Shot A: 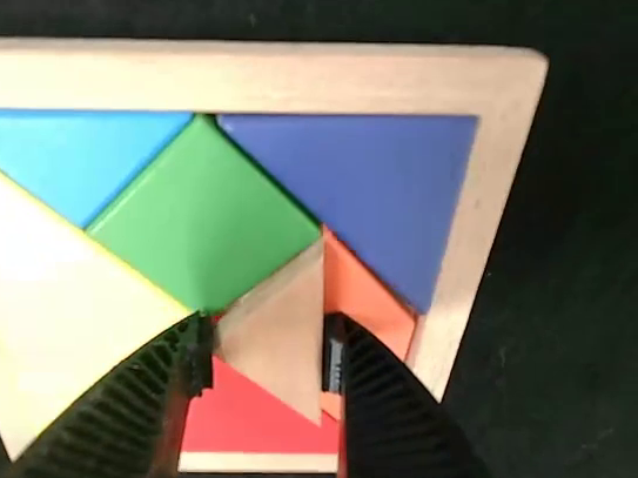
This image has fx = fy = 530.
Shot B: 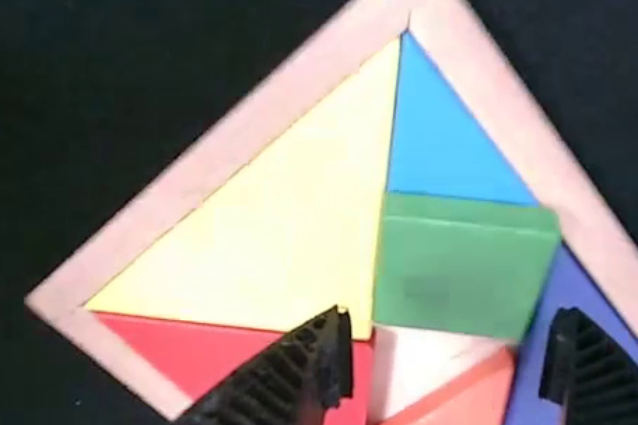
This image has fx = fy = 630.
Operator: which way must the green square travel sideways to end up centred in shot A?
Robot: Right
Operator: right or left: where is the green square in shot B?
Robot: Right
